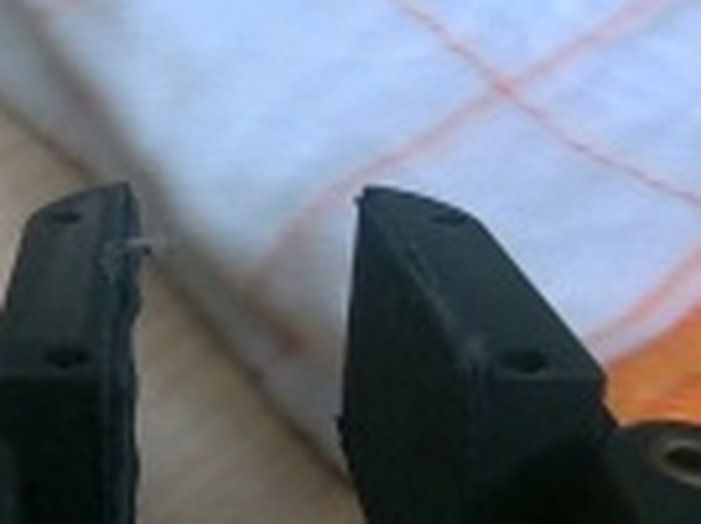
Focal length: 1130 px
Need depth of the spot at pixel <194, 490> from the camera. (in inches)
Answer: 5 inches
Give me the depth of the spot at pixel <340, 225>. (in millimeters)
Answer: 133 millimeters
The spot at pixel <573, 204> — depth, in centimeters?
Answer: 14 centimeters
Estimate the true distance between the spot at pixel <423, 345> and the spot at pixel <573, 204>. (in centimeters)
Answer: 6 centimeters
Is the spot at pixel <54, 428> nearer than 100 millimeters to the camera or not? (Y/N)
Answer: Y
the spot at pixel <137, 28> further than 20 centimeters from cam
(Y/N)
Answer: N
